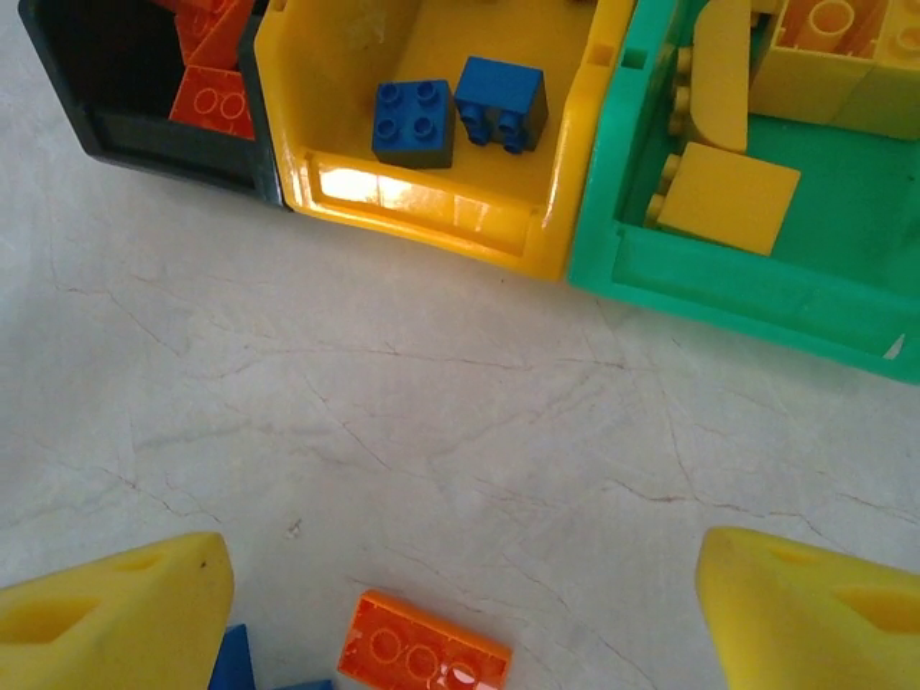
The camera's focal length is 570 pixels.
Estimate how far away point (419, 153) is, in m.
0.24
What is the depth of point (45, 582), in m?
0.07
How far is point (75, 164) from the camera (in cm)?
31.6
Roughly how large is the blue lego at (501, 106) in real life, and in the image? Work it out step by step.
Physical size ≈ 3.9 cm
Edge pixels: (456, 97), (546, 115)
Size in pixels = √((546 − 456)² + (115 − 97)²) = 92 px
